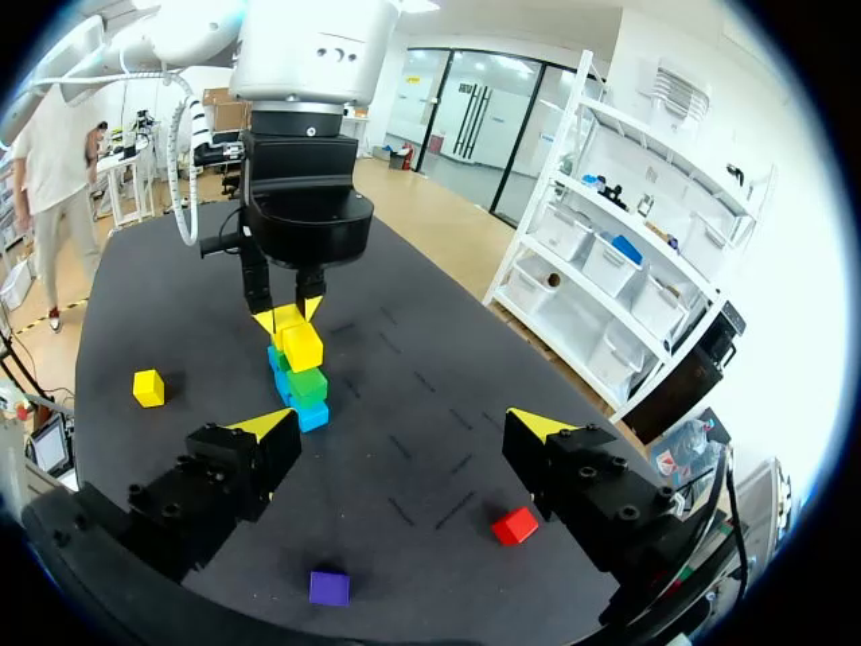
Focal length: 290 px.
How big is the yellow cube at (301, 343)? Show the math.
Actual size ≈ 4.1 cm
Opposite edges: (297, 326), (309, 369)
Size in the image = √((309 − 297)² + (369 − 326)²) = 45 px
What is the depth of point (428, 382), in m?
0.354
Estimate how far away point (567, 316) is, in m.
1.660
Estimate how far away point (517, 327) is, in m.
1.675
